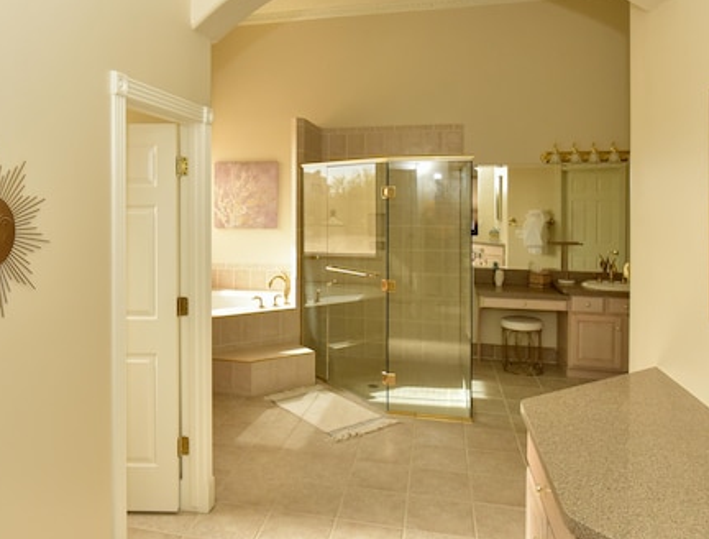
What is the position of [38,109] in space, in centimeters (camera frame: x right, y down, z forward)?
(-92, -46, 164)

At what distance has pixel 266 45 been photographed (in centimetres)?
610

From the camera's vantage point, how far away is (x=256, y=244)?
608 cm

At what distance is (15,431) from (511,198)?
506cm

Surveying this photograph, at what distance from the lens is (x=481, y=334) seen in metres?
6.10

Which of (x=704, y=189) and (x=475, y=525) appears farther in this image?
(x=475, y=525)

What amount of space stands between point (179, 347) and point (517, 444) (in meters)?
2.44

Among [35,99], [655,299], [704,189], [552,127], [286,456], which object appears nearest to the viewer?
[35,99]

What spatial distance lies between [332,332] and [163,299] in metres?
2.67

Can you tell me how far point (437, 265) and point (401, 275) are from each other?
1.05 ft

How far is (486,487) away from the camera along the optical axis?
331cm

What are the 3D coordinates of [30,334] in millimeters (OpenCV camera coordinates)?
(-938, 188, 1613)

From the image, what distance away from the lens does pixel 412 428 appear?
432 centimetres

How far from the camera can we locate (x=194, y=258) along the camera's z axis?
278cm

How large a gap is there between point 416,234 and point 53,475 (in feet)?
11.4

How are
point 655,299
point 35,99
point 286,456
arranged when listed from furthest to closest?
point 286,456 > point 655,299 > point 35,99

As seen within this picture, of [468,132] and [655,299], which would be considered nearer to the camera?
[655,299]

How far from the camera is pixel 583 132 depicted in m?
5.65

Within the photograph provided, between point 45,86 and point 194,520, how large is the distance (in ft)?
7.09

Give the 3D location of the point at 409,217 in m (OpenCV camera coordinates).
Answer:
(0.45, -0.42, 4.77)

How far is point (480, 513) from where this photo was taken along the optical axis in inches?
119

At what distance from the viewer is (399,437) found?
13.4 feet

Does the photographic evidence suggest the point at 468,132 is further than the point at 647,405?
Yes
